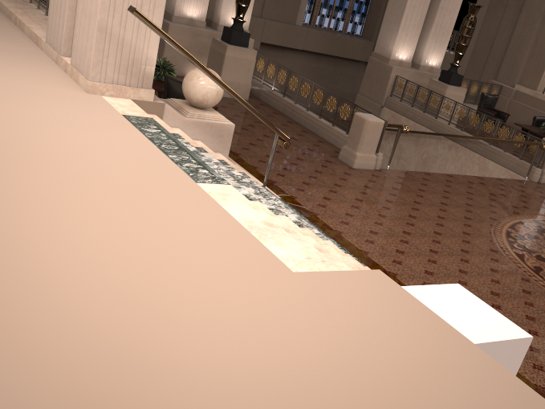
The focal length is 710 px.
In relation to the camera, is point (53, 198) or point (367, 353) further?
point (53, 198)

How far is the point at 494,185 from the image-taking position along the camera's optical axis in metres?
13.0

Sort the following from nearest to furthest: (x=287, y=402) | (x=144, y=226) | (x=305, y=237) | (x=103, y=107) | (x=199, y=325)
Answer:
(x=287, y=402)
(x=199, y=325)
(x=144, y=226)
(x=305, y=237)
(x=103, y=107)

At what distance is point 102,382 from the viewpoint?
3081 millimetres

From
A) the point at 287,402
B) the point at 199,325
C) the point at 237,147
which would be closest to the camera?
the point at 287,402

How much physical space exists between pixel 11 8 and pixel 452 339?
877cm

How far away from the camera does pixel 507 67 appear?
20721 millimetres

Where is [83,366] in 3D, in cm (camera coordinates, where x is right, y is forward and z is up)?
(-85, 315, -73)

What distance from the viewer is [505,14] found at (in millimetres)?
21060

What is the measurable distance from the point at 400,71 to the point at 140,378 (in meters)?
15.7

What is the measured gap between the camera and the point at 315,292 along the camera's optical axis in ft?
14.7

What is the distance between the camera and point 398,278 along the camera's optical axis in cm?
764

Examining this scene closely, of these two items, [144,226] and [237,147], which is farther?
[237,147]

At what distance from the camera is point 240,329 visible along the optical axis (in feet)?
12.5

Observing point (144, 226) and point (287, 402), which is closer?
point (287, 402)

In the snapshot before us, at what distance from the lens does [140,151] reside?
20.8 feet

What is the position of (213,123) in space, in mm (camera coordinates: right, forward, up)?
(-692, 8648, 948)

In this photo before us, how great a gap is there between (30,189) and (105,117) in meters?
2.24

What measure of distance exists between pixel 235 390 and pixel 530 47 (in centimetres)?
1920

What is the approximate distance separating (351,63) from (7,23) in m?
17.4

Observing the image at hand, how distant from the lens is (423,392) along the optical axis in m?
3.63

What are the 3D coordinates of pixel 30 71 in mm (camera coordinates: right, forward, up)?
(-2611, 8024, 1410)

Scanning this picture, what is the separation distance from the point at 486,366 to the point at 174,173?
307cm
